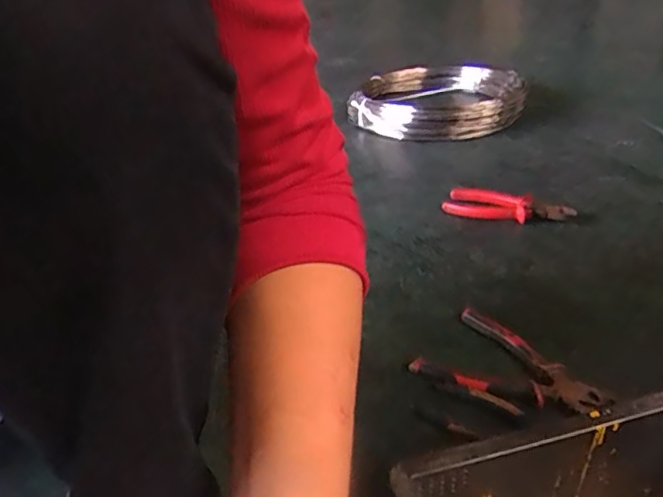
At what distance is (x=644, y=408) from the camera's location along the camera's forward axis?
36.3cm

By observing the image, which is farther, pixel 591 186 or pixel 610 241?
pixel 591 186

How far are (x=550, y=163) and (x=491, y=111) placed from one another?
0.614ft

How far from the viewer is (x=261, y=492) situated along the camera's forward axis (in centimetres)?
20.1

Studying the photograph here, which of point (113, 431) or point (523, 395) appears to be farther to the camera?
point (523, 395)

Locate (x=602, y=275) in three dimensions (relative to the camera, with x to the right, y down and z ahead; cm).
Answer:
(34.2, 3.5, 70.4)

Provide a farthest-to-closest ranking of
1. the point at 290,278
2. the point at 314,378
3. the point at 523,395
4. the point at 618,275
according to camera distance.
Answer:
the point at 618,275 → the point at 523,395 → the point at 290,278 → the point at 314,378

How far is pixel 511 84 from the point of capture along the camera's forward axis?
45.00 inches

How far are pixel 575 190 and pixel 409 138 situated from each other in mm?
331

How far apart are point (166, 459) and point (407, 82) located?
45.62 inches

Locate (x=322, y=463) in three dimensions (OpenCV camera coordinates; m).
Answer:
(-0.003, 0.077, 0.204)

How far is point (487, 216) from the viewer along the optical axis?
0.864 m

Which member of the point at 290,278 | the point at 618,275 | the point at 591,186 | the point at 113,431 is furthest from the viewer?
the point at 591,186

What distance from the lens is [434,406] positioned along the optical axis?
0.542m

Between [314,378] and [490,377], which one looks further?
[490,377]

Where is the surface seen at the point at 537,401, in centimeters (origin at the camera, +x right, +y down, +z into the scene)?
(19.4, 14.3, 52.5)

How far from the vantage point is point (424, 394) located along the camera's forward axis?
55.6 cm

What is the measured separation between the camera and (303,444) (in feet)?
0.681

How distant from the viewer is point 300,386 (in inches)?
8.77

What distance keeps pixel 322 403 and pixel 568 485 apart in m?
0.259

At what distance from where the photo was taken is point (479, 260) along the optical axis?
0.742m

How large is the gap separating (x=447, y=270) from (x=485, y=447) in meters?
0.418

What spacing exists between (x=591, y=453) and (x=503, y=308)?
0.344m
